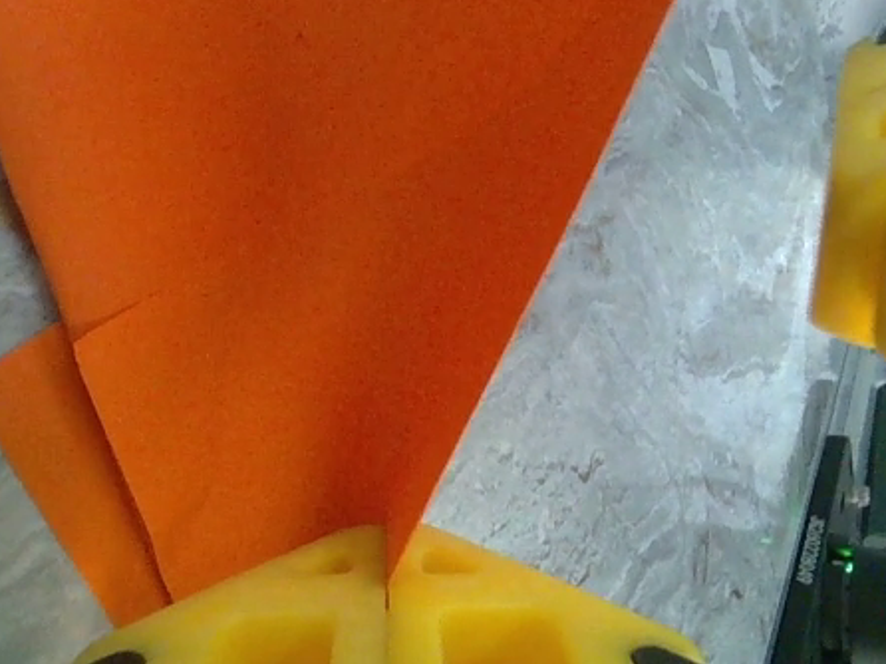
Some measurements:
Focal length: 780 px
To line the gripper up with the creased orange sheet at 320,96, it needs to move 7 millimetres to the left.
Ignoring sideways offset, the creased orange sheet at 320,96 is ahead of the fingertips along the tool axis by 19 millimetres.
The vertical component of the creased orange sheet at 320,96's offset from the gripper axis, in the wrist image, is 52 millimetres up.
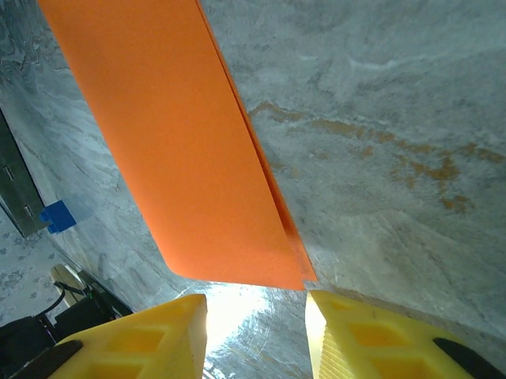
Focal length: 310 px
To line the gripper up with the paper at 174,142, it needs to move 31 millimetres to the left.
Ignoring sideways offset, the paper at 174,142 is ahead of the fingertips along the tool axis by 44 millimetres.
The vertical component of the paper at 174,142's offset from the gripper axis, in the wrist image, is 38 millimetres up.
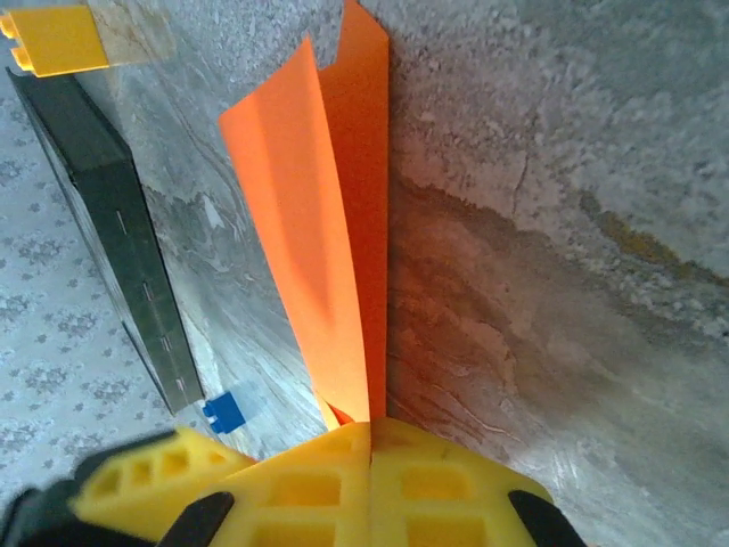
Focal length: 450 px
To line the gripper up with the blue cube at 224,410, it needs to move 123 millimetres to the left.
Ignoring sideways offset, the blue cube at 224,410 is ahead of the fingertips along the tool axis by 231 millimetres.
